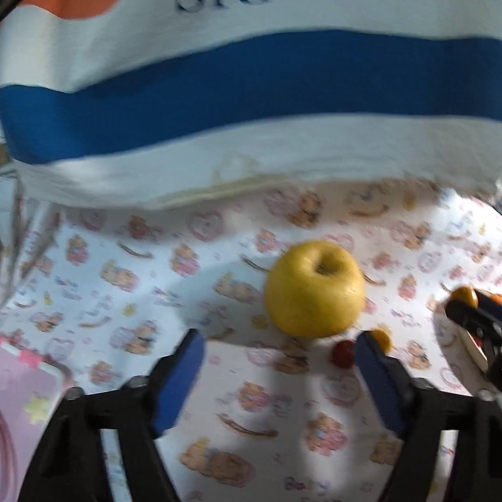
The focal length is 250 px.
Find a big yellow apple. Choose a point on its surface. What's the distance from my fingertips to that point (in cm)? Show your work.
Where the fingertips would meet: pixel (276, 331), depth: about 13.1 cm
Big yellow apple: pixel (315, 286), depth: about 17.4 cm
Ahead = object depth - fingertip depth = 17.4 - 13.1 = 4.3 cm
Right of the fingertips: about 2.7 cm
Down from the fingertips: about -2.1 cm
Total distance = sqrt(ahead^2 + right^2 + down^2) = sqrt(4.3^2 + 2.7^2 + (-2.1)^2) = 5.5 cm
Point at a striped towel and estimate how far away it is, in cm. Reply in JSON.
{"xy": [150, 103], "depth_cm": 11.5}
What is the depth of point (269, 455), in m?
0.127
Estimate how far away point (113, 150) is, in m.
0.118
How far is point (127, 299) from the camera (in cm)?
22.2
